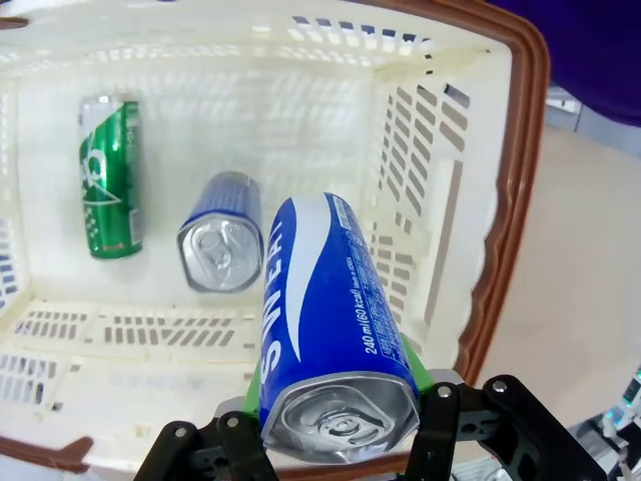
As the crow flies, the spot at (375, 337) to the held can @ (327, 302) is 0.8 inches.
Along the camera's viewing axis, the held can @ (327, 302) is 4.8 inches out.
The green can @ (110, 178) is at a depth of 9.6 inches.
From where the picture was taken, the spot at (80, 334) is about 11.1 inches away.
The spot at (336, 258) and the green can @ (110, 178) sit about 8.0 inches from each other.
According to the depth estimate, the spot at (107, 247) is 10.3 inches from the camera.
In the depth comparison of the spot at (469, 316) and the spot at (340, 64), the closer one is the spot at (469, 316).
